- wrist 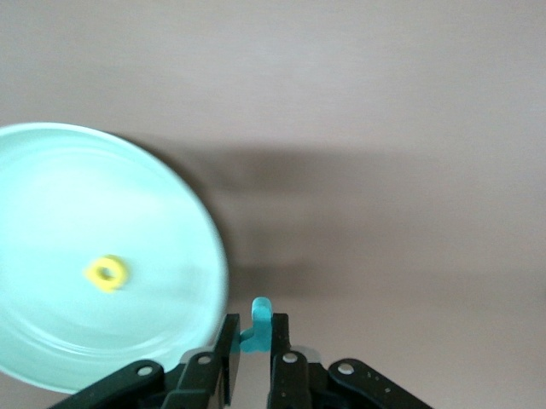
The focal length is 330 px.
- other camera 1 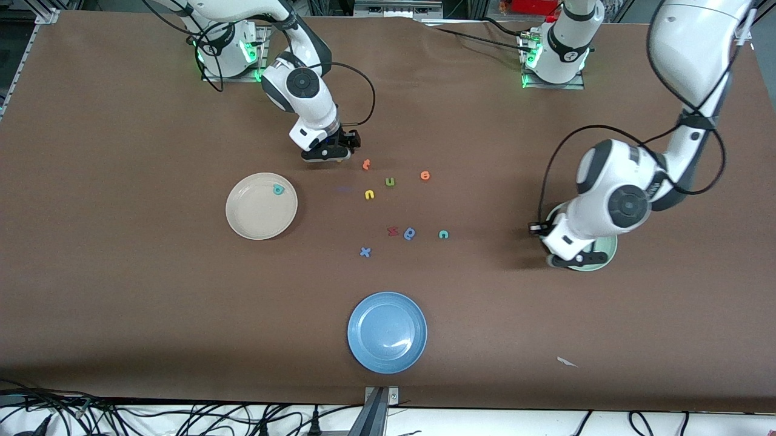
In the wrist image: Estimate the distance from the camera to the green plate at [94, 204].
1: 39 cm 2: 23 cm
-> 2
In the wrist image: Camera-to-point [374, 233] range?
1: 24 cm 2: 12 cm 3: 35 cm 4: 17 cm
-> 1
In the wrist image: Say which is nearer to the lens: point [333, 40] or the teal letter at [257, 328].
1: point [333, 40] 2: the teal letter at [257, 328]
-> 2
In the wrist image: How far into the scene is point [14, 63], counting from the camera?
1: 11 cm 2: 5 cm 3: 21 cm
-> 3
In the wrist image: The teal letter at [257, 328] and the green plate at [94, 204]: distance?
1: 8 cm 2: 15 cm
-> 2
